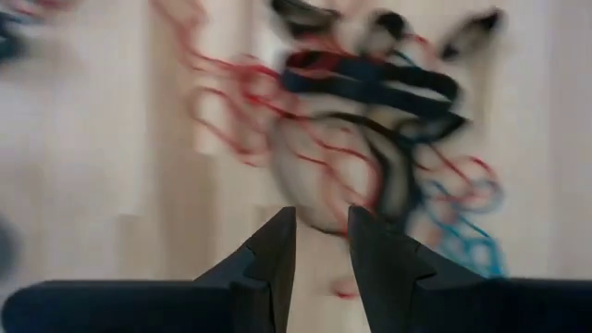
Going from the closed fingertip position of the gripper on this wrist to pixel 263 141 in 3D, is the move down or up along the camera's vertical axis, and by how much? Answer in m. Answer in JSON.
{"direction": "up", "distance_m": 0.041}

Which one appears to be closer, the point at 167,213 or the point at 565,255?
the point at 167,213

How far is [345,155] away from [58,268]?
23.1cm

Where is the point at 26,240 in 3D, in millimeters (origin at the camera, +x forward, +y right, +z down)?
(215, -197, 52)

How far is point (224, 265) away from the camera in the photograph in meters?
0.06

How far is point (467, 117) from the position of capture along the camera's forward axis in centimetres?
25.8

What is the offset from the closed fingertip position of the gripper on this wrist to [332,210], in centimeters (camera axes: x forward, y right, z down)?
(13.2, 1.8, 1.4)

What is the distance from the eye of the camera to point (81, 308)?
35mm

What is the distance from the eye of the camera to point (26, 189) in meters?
0.22

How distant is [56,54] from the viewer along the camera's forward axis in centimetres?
22.0

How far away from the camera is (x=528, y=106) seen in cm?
26.7

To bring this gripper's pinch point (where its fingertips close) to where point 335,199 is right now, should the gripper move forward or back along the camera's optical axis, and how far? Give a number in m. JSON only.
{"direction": "forward", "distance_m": 0.131}

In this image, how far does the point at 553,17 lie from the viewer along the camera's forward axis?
0.27 metres

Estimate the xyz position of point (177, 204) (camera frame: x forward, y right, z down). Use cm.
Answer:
(22.9, -9.2, 2.7)

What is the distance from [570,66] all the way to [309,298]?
1.031 feet

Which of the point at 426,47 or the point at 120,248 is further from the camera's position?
the point at 426,47

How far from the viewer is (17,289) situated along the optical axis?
0.21m

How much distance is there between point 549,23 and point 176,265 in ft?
1.27

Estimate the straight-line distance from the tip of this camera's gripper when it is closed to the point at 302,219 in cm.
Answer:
13.2

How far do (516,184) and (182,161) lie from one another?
0.29 m

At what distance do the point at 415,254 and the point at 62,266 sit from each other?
0.26 metres

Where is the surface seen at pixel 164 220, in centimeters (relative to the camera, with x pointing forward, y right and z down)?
(22.7, -10.2, 3.9)

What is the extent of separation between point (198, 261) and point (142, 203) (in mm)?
61

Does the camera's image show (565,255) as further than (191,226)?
Yes

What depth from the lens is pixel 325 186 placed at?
0.24 metres
